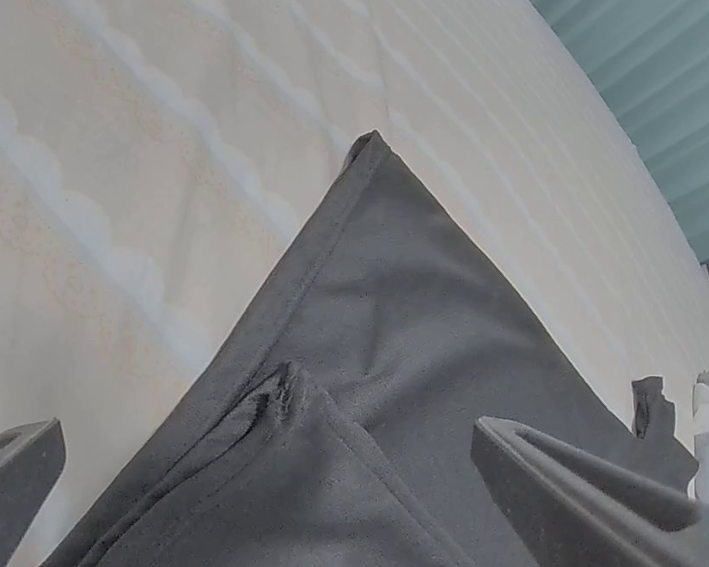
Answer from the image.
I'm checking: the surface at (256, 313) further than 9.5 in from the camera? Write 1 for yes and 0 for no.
0
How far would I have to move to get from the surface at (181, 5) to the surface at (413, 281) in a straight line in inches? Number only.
8.2
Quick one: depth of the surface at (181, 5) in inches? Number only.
8.3
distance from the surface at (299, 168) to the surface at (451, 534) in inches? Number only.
8.0
